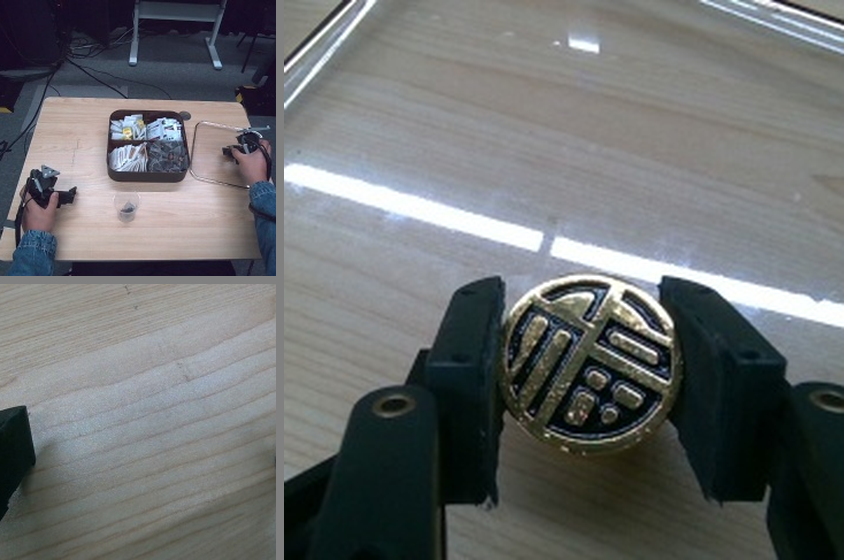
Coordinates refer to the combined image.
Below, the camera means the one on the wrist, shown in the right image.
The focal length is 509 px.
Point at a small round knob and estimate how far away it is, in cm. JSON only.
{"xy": [589, 360], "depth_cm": 8.1}
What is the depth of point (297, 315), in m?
0.131
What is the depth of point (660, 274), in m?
0.134
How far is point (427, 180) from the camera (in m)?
0.146
